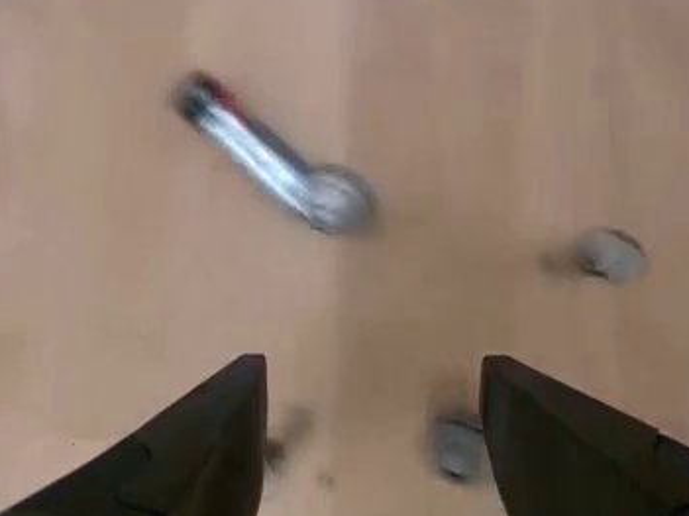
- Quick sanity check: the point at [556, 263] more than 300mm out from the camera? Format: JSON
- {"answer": false}
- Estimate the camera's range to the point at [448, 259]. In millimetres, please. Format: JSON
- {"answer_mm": 173}
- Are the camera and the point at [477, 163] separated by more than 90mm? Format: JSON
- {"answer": true}
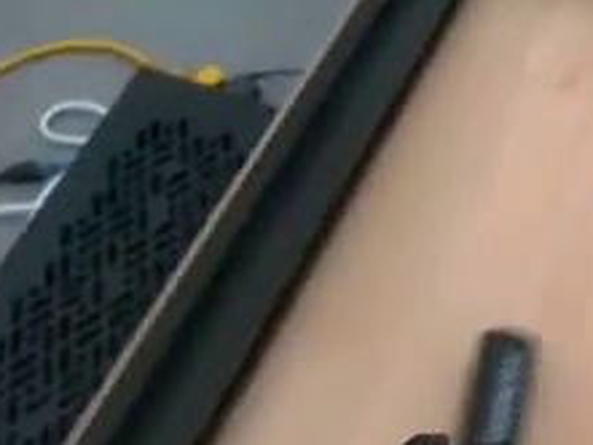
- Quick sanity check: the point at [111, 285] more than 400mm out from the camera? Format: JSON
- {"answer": true}
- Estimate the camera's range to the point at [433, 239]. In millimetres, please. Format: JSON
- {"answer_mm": 222}
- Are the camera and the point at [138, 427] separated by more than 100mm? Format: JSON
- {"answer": true}
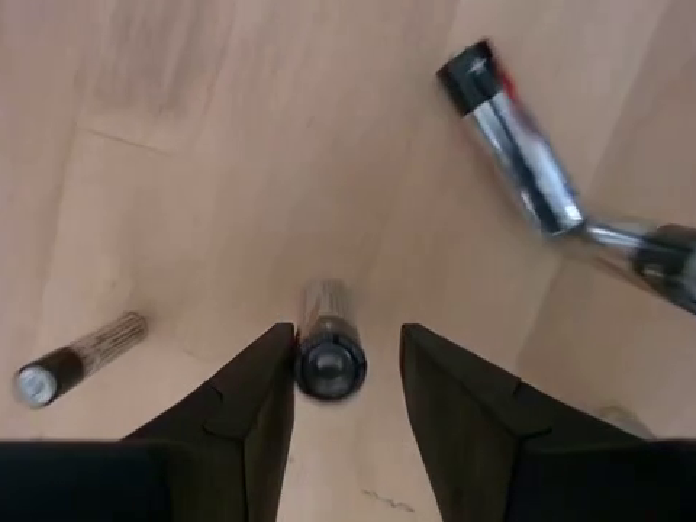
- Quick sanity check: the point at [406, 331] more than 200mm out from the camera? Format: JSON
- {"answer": false}
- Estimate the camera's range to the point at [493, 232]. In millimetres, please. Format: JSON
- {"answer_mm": 128}
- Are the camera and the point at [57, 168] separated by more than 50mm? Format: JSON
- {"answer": true}
